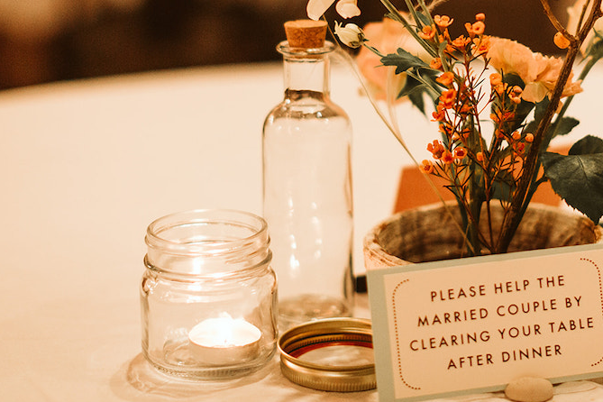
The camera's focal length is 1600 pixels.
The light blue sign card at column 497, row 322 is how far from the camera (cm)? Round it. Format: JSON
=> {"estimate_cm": 86}
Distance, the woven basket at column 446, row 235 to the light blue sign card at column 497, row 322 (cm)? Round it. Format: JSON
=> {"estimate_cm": 11}
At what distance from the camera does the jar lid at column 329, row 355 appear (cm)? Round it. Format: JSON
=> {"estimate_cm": 90}
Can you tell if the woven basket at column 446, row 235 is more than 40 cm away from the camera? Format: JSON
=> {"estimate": true}
